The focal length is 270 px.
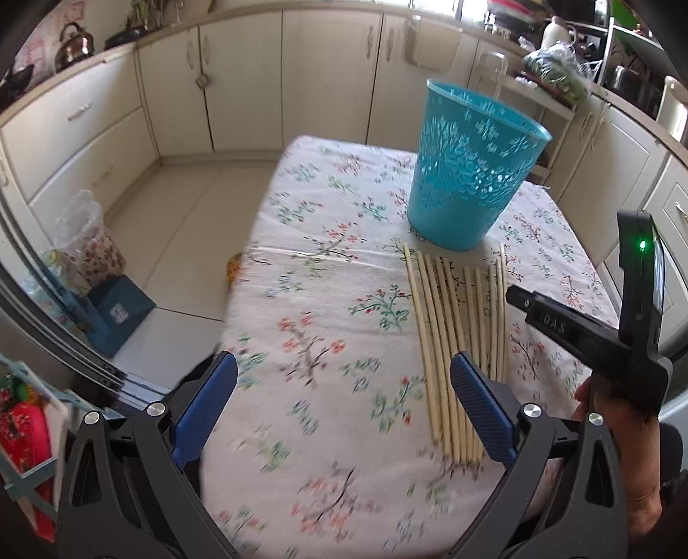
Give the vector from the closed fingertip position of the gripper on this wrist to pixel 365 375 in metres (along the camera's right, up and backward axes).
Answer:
(0.018, -0.035, -0.053)

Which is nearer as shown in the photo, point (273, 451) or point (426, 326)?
point (273, 451)

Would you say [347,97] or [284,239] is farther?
[347,97]

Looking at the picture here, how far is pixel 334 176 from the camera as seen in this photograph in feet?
1.107

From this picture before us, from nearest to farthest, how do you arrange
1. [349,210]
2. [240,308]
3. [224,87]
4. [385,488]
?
[385,488] < [240,308] < [349,210] < [224,87]

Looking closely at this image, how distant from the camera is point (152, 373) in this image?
0.541 metres

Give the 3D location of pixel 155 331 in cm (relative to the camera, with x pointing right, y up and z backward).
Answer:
(-53.8, -14.9, -61.3)

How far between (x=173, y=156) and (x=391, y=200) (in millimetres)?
1363

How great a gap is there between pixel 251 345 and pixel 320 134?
3.536ft

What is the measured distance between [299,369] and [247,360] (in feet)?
0.129

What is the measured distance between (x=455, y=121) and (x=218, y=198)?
3.343 feet

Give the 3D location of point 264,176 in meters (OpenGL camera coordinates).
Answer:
(-0.346, 0.461, -1.080)

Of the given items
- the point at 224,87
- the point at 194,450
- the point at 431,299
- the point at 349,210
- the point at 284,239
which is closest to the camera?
the point at 194,450

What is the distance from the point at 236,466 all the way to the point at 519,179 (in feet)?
1.059

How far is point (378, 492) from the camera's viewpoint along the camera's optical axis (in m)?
0.129

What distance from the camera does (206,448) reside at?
0.443ft

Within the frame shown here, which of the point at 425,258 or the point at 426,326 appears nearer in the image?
the point at 426,326

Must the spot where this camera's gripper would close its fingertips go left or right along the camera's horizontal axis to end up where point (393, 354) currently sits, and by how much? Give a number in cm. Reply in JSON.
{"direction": "right", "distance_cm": 4.0}

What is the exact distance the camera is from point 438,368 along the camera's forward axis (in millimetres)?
188

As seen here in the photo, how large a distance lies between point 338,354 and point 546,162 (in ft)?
3.669

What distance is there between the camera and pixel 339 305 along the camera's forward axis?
0.219m

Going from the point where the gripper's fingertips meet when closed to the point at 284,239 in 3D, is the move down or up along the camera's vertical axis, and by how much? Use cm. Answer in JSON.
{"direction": "up", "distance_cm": 7.5}

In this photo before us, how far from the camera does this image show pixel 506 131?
150 millimetres

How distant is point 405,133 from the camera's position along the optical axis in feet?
3.207

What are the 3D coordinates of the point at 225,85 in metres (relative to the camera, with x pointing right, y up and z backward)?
(-0.493, 0.823, -0.819)

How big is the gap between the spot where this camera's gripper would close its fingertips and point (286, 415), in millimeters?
74

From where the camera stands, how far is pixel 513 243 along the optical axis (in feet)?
0.971
